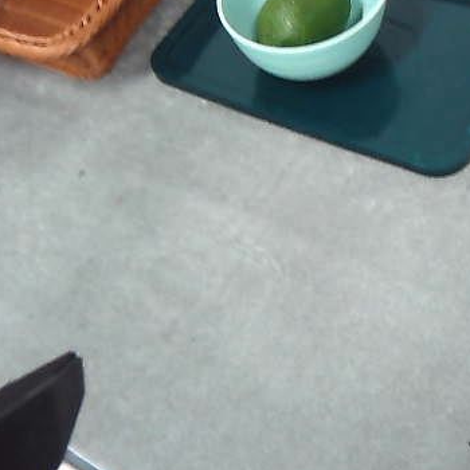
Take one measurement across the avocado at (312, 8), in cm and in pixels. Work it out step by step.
Actual size ≈ 6.2 cm
Edges: (261, 8), (349, 8)
Size in the image = 349 - 261 = 88 px
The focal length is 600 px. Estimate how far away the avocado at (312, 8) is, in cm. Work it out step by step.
Depth = focal length · actual size / size in the image = 600 · 6.2 / 88 = 42.3 cm
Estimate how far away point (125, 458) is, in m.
0.337
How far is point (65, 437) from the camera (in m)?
0.115
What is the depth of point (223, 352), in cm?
35.8
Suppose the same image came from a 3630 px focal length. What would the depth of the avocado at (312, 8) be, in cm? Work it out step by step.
Depth = focal length · actual size / size in the image = 3630 · 6.2 / 88 = 255.8 cm
